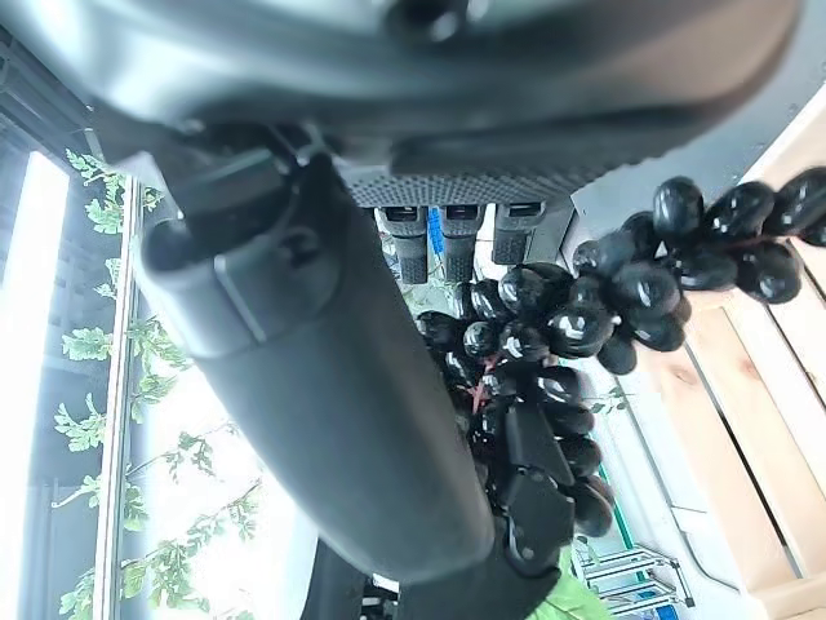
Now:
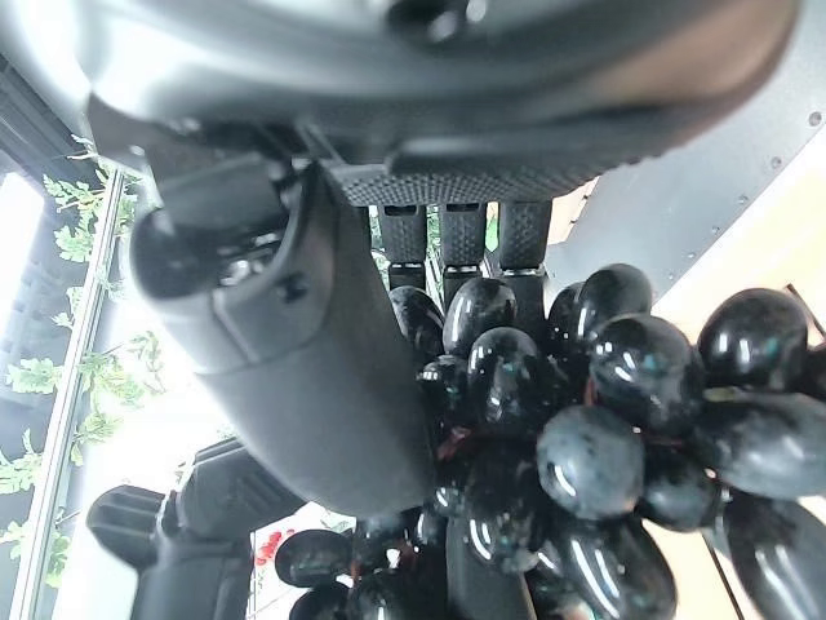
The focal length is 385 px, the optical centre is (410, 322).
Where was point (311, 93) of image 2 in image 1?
on the gripper
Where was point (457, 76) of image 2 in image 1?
on the gripper
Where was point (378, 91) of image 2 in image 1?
on the gripper
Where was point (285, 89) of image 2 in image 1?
on the gripper
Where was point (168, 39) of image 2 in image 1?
on the gripper
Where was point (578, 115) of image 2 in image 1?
on the gripper
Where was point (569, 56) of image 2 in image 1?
on the gripper
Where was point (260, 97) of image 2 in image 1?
on the gripper
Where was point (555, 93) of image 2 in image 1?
on the gripper
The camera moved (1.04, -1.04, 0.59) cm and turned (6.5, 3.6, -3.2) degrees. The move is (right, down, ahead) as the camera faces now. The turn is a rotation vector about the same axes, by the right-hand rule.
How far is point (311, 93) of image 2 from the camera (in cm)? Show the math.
In image 1: it moves with the camera, so can't triangulate
Depth ≈ 4.5 cm
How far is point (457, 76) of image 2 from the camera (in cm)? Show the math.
In image 1: it moves with the camera, so can't triangulate
Depth ≈ 4.4 cm
